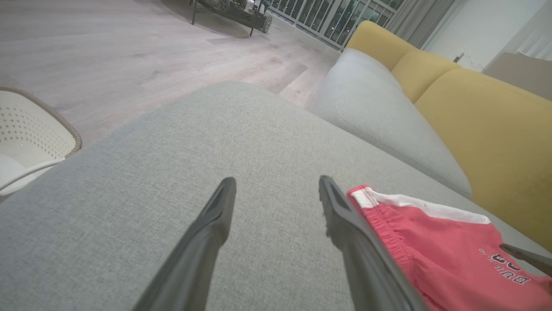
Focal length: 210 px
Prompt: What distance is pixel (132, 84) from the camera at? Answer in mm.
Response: 882 mm

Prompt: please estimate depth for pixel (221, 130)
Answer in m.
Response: 0.286 m

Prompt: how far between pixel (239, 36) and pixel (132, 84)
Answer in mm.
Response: 1576 mm

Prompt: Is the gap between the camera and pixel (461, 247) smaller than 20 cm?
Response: no

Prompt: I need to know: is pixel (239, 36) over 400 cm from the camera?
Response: no

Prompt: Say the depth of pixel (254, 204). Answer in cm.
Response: 21.5 cm

